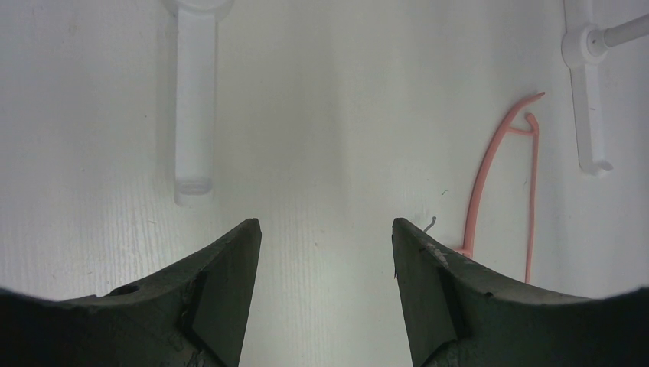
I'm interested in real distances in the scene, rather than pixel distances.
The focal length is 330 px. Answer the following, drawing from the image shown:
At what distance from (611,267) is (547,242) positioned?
0.157 meters

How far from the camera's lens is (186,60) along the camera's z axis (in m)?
0.266

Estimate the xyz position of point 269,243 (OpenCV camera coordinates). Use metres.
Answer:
(-0.057, 0.055, 0.310)

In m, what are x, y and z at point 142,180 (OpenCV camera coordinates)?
(-0.154, -0.003, 0.271)

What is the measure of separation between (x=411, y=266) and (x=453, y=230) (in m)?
0.302

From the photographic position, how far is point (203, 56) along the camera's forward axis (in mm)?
271

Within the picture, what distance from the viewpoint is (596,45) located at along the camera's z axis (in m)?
0.443

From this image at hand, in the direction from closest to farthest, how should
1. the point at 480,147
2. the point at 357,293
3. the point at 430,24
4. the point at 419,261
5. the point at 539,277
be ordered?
the point at 419,261 → the point at 357,293 → the point at 430,24 → the point at 480,147 → the point at 539,277

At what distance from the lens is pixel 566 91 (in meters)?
0.470

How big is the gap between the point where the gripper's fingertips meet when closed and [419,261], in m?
0.054

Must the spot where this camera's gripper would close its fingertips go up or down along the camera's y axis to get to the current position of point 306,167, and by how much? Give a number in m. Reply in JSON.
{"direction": "up", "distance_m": 0.036}

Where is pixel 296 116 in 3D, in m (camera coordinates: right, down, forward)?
(-0.032, -0.066, 0.320)

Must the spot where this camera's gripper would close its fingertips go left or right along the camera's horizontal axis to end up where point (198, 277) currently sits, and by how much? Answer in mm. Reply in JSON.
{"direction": "left", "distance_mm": 31}

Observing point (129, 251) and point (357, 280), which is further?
point (357, 280)

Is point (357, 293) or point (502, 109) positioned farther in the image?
point (502, 109)

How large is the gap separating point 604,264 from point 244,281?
59.9 cm

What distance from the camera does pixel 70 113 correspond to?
0.828ft

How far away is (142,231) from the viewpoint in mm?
271

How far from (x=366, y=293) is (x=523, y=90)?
33.7cm

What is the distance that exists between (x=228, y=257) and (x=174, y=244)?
206 millimetres

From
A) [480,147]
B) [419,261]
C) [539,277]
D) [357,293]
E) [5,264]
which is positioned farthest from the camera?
[539,277]

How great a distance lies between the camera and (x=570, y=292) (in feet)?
1.549

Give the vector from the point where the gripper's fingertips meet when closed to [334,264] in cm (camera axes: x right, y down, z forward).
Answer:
(0.6, 6.3, 18.6)

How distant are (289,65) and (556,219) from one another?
41.9 centimetres

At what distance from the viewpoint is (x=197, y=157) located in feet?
0.880

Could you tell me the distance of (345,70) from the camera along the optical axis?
0.340 meters
